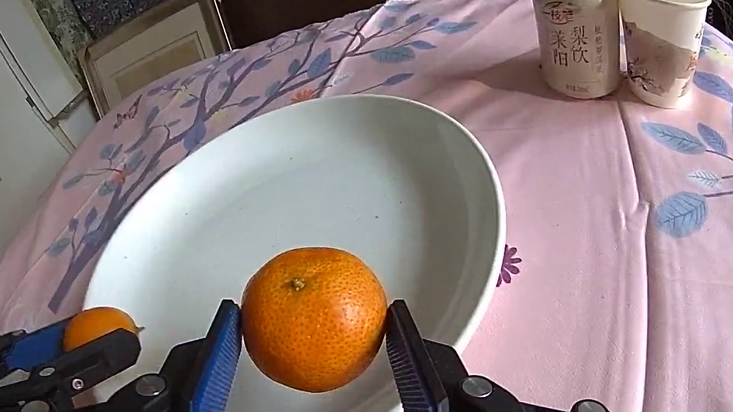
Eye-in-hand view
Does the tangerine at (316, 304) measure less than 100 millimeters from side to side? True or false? true
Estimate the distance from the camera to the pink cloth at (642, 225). 154 millimeters
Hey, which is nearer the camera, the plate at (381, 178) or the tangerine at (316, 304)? the tangerine
